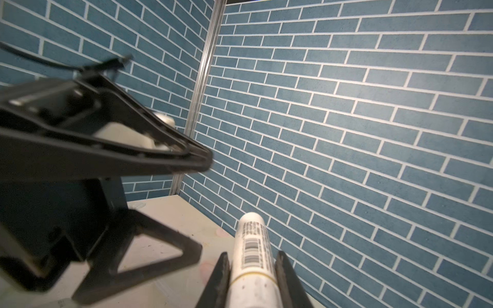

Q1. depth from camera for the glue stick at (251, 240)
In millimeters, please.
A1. 104

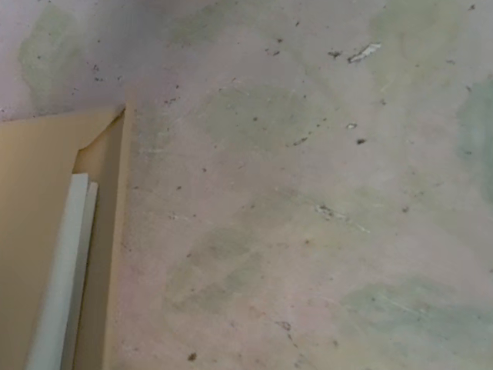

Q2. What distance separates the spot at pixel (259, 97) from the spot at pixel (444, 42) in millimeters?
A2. 63

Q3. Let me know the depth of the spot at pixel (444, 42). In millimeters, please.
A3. 207

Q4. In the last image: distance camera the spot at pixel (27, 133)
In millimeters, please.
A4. 192

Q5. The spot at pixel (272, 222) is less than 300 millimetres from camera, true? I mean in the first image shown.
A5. No

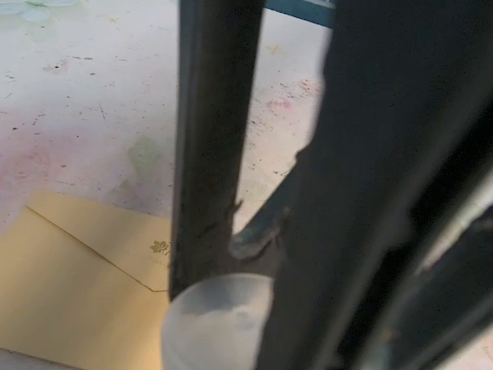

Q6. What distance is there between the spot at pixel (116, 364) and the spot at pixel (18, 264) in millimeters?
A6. 94

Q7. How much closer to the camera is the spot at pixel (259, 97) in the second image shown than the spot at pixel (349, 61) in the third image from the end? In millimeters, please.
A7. 303

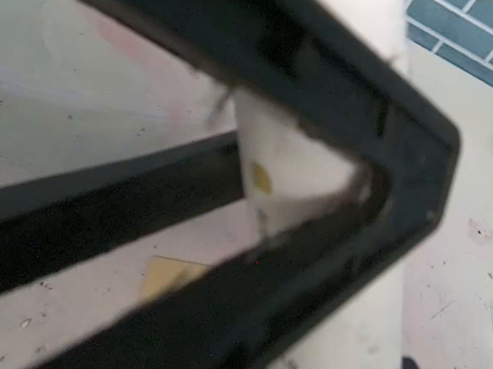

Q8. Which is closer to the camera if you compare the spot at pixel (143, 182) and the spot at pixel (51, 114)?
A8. spot at pixel (143, 182)

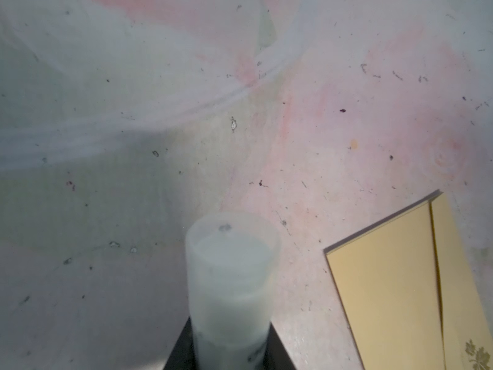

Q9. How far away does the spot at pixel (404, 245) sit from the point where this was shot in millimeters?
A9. 154

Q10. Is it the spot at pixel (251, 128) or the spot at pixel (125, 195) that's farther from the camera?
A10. spot at pixel (251, 128)

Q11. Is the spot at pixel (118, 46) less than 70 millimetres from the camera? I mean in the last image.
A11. No

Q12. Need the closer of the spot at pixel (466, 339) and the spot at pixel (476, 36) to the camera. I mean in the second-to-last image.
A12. spot at pixel (466, 339)

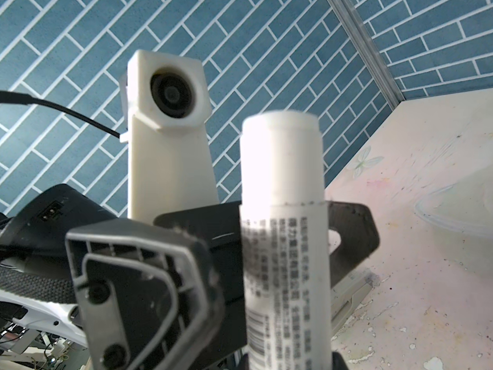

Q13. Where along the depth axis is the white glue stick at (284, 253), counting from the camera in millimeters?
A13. 59

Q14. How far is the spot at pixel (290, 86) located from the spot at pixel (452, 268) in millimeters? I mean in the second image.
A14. 76

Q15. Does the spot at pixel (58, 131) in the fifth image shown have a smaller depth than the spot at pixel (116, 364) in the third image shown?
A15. Yes

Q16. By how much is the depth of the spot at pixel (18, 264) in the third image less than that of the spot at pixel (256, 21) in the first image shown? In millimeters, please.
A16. 462

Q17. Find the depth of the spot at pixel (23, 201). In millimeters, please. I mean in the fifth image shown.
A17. 87

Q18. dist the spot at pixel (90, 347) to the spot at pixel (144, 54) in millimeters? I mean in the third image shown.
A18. 338

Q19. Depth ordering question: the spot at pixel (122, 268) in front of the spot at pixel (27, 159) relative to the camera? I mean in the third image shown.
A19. Yes

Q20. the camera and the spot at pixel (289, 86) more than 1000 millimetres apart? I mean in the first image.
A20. No

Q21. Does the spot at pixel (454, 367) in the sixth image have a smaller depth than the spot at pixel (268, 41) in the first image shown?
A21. Yes

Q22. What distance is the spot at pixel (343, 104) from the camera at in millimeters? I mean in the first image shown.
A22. 506

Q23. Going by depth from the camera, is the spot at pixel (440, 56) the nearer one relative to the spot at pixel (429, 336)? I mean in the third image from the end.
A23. No

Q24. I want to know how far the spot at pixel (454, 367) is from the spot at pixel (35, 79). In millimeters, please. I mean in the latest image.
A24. 840

